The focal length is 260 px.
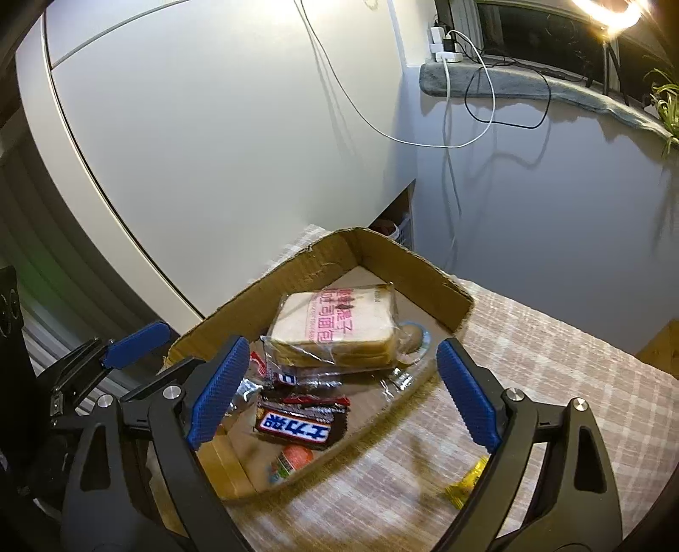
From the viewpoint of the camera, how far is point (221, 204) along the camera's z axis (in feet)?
0.987

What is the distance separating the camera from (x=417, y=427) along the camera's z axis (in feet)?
0.605

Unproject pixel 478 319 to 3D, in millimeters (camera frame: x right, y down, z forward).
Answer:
(141, 52, 238)

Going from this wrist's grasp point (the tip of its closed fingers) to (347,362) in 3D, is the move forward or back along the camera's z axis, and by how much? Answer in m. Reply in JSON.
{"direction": "forward", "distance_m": 0.063}

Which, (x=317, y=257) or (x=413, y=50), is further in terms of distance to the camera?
(x=413, y=50)

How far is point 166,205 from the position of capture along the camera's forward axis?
0.798 feet

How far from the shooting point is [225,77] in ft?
0.754

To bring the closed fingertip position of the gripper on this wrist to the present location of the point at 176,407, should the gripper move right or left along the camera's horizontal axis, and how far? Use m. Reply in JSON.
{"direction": "left", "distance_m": 0.052}

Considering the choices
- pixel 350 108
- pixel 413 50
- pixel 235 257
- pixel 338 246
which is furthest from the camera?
pixel 413 50

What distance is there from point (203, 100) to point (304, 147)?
0.581 feet

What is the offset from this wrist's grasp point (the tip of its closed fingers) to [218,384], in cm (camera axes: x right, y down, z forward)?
(-4.4, 0.4, -5.1)

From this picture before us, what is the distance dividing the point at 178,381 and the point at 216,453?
0.440ft

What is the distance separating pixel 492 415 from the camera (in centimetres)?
6.1

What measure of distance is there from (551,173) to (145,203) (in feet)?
2.352

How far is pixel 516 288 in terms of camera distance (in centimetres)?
67.7

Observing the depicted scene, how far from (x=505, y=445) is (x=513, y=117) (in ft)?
1.952

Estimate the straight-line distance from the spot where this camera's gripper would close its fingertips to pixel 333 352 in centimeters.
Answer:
6.7

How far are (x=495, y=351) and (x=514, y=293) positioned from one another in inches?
24.75

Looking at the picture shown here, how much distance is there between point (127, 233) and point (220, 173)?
0.136 meters

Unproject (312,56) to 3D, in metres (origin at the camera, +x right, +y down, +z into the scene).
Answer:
(-0.043, -0.325, 0.302)

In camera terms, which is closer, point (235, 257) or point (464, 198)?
point (235, 257)

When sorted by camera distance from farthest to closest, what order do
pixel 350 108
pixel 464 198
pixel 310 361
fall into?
pixel 464 198
pixel 350 108
pixel 310 361

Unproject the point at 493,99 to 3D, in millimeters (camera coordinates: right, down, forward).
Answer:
(310, -343, 382)

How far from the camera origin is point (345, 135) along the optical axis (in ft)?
1.393

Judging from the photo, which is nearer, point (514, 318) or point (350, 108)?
point (514, 318)

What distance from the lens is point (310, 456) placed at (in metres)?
0.171

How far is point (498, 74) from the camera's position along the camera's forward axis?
13.47 inches
